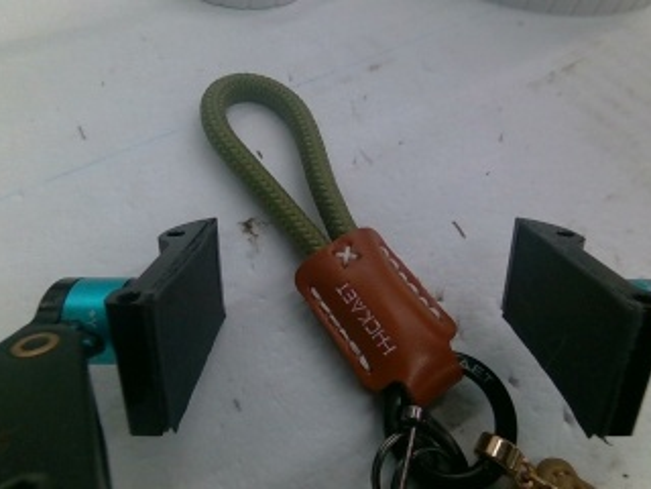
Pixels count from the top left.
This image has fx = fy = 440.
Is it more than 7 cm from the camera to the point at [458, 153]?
Yes
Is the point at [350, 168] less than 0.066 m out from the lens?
No
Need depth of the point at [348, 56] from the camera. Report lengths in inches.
About 6.1 in
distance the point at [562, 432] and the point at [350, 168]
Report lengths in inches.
About 3.4 in
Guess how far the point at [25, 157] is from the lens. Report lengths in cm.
About 12.2 cm
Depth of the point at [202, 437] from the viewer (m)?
About 0.093 m
